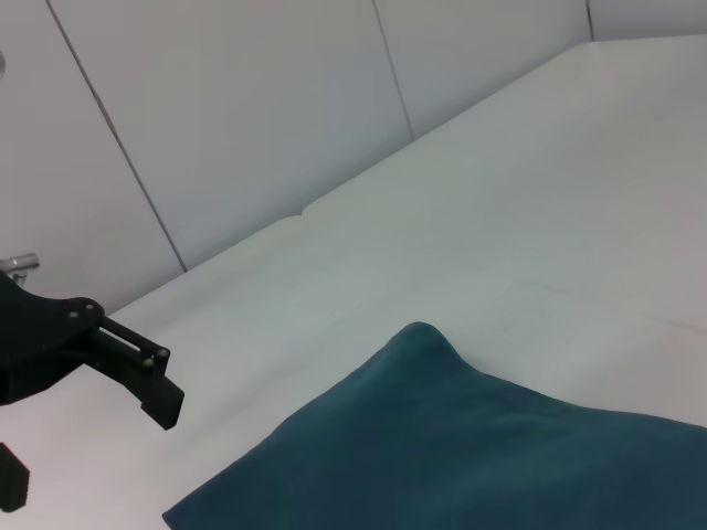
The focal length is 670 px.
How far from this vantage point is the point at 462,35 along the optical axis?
96.7 centimetres

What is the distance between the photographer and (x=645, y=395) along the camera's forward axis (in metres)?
0.39

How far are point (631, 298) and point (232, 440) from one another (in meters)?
0.30

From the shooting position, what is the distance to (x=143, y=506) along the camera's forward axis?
459 mm

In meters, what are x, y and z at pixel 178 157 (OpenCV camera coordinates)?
(-0.216, -0.132, 0.800)

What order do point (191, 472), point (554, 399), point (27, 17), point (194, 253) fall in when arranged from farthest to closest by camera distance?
point (194, 253) > point (27, 17) > point (191, 472) > point (554, 399)

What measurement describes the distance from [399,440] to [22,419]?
39.6 centimetres

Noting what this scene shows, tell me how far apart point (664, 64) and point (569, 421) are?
661mm

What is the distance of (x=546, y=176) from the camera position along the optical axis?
2.311ft

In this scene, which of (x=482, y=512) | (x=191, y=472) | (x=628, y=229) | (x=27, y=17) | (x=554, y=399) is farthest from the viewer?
(x=27, y=17)

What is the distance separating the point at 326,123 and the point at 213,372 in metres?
0.42

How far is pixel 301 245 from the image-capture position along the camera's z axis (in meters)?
0.77

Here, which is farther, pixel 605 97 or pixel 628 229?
pixel 605 97

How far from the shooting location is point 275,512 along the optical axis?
410 millimetres

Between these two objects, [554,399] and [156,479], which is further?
[156,479]

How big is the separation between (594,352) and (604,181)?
263mm

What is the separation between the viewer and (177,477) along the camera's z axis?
0.47 metres

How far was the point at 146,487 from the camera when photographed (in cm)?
47.7

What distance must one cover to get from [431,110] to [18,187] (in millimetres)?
554

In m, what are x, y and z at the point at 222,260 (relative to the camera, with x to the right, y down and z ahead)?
(-0.167, -0.010, 0.814)

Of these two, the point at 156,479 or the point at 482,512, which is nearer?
the point at 482,512

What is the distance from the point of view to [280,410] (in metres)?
0.50

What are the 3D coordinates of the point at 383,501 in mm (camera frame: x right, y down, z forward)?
(14, 136, 390)
